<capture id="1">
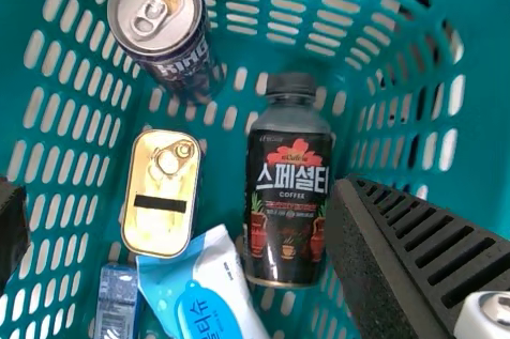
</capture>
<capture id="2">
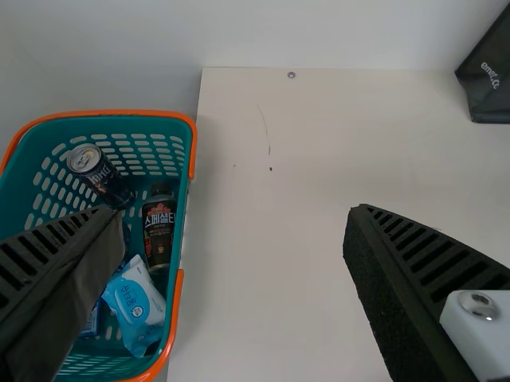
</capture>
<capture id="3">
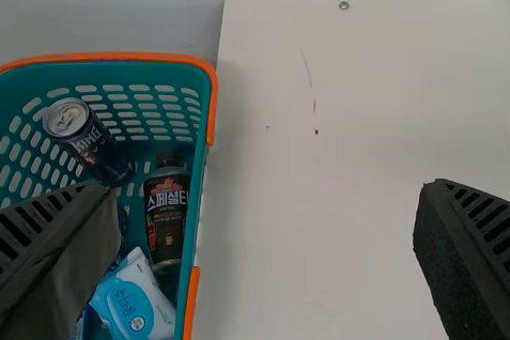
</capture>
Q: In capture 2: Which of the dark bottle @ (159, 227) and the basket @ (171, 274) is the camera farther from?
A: The dark bottle
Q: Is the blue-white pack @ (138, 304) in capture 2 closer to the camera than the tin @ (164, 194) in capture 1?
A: No
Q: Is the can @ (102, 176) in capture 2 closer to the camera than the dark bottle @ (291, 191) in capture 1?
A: No
